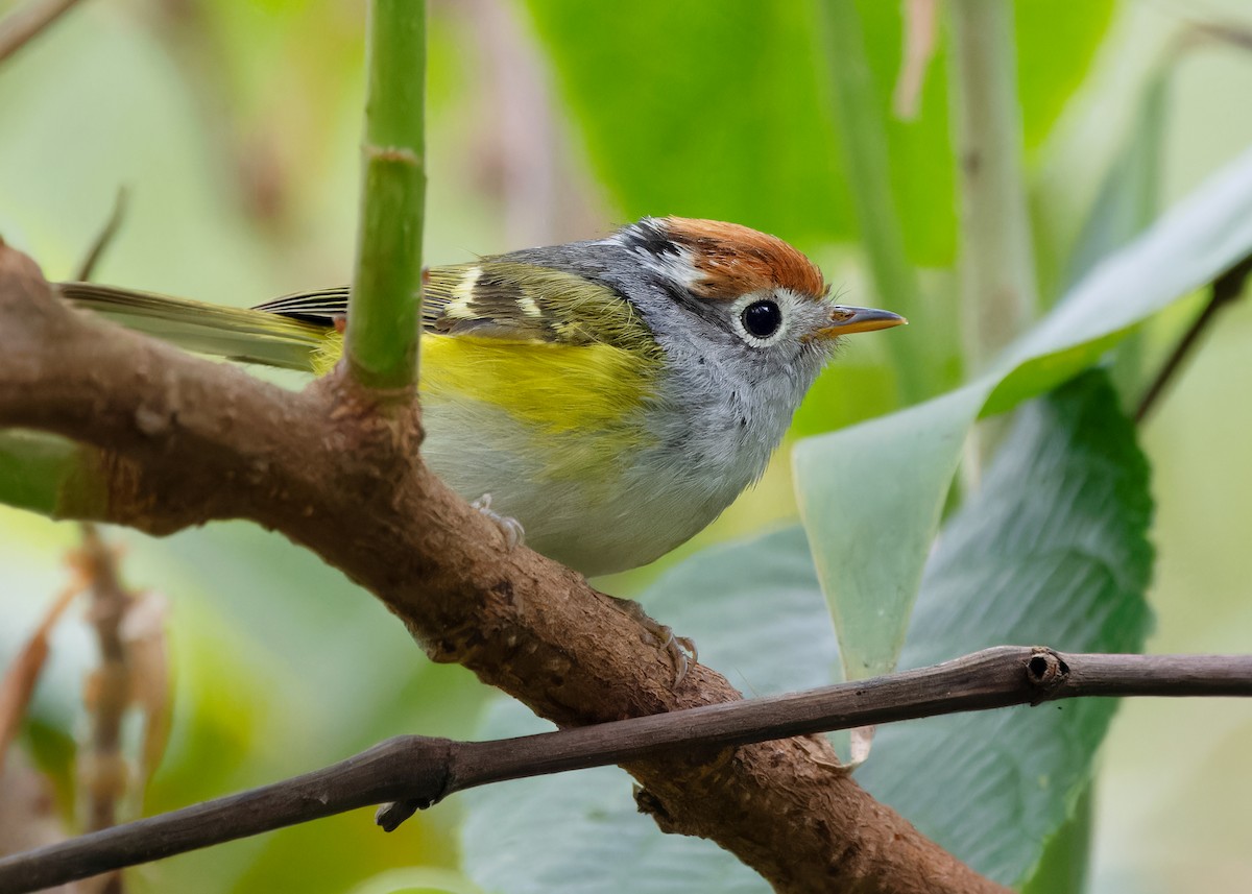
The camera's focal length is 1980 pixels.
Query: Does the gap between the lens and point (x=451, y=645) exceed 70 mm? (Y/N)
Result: Y
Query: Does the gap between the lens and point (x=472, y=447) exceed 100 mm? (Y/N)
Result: Y
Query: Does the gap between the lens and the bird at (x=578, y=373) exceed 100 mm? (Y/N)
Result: Y
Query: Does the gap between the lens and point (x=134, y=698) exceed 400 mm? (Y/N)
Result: N
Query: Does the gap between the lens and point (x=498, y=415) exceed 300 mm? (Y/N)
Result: N
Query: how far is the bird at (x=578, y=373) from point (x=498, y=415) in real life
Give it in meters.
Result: approximately 0.010 m
